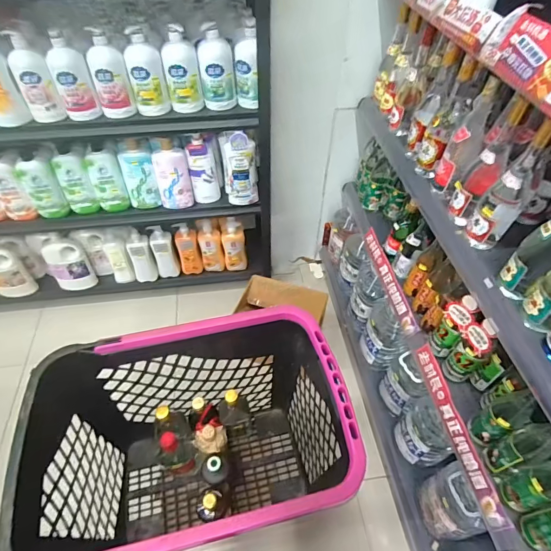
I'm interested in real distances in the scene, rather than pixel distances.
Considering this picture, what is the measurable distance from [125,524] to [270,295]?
32.74 inches

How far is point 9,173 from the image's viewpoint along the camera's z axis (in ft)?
3.822

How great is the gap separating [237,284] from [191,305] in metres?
0.335

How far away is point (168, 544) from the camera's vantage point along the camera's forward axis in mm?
539

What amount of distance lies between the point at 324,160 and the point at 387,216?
1.102ft

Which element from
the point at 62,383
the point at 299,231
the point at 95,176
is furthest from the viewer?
the point at 299,231

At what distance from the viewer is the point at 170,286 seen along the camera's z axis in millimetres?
1730

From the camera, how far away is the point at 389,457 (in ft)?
3.898

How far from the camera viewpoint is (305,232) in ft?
5.693

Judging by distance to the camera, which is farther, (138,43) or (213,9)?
(213,9)

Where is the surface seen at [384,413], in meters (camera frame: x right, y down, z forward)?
(0.369, 0.469, 1.252)

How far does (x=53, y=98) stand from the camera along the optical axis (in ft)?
3.289

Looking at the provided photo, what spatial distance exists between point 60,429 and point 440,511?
0.916 m

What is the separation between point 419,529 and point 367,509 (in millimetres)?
311

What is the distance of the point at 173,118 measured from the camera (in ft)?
3.682

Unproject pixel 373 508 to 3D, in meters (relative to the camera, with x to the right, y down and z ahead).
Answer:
(0.351, 0.837, 1.324)

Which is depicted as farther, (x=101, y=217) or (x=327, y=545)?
(x=101, y=217)

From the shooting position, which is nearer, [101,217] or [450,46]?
[450,46]

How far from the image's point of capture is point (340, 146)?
139.1cm

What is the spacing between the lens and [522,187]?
668 millimetres

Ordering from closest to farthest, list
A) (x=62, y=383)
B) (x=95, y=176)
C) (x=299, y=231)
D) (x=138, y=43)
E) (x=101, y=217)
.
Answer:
1. (x=62, y=383)
2. (x=138, y=43)
3. (x=95, y=176)
4. (x=101, y=217)
5. (x=299, y=231)

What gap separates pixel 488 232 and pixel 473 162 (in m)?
0.155

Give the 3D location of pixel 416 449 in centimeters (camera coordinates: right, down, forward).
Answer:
(40.6, 50.1, 106.0)
